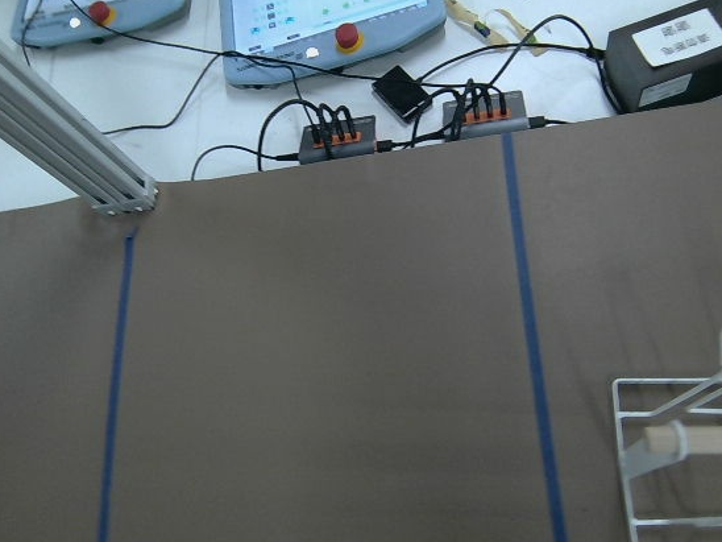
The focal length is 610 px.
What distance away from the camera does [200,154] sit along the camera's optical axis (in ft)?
2.629

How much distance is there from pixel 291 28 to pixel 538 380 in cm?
56.1

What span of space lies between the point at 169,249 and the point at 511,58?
0.430 meters

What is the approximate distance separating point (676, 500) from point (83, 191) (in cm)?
59.4

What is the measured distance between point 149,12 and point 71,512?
67.8 centimetres

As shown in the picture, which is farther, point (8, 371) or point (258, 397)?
point (8, 371)

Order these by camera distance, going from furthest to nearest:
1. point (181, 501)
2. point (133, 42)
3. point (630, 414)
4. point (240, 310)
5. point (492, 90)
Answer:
1. point (133, 42)
2. point (492, 90)
3. point (240, 310)
4. point (181, 501)
5. point (630, 414)

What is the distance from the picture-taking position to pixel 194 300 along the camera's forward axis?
0.606 meters

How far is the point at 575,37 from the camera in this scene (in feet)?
2.383

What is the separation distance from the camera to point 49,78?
36.47 inches

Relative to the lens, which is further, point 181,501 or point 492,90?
point 492,90

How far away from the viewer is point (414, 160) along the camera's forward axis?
1.972 ft

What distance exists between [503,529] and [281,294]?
283 millimetres

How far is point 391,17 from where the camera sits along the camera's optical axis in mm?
766

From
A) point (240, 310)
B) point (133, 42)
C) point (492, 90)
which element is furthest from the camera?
point (133, 42)

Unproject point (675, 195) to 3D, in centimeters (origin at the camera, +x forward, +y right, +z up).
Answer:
(52.7, 27.2, 6.5)

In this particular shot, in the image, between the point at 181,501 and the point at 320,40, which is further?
the point at 320,40

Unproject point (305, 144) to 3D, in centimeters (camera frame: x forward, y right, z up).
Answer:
(73.4, -6.7, 15.2)

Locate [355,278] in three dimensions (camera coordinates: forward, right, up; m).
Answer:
(0.573, -0.006, -0.007)

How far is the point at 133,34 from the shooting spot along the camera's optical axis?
0.909 meters

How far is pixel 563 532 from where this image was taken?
455 millimetres

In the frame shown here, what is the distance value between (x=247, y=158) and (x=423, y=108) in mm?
231

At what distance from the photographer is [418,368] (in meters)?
0.527
